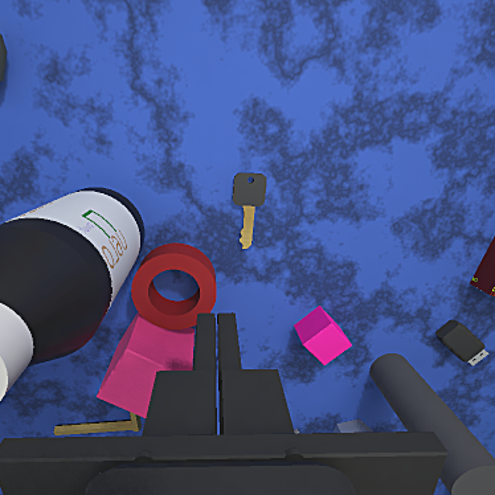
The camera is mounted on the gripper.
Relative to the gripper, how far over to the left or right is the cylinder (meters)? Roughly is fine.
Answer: 0.13 right
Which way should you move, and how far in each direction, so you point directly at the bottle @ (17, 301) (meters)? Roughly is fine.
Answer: 0.06 left, then 0.03 up
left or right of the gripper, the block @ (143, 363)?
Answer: left
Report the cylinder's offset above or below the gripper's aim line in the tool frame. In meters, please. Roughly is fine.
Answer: 0.08 down
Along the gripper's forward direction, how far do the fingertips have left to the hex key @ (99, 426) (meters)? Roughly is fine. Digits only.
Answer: 0.07
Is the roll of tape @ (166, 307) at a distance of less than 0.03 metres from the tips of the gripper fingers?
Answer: No.
